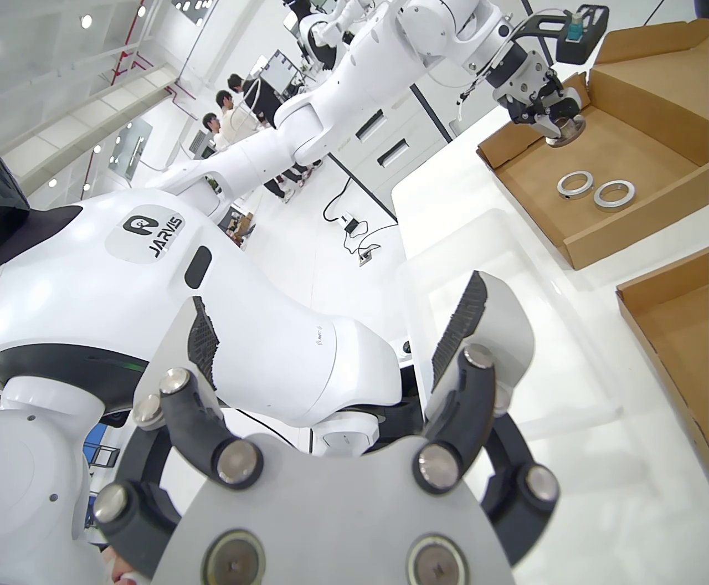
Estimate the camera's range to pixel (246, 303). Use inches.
15.0in
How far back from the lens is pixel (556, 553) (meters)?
0.245m
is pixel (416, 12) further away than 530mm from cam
no
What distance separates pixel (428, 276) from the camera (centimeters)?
50.8cm
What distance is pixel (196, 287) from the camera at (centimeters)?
32.7cm
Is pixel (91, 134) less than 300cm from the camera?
no
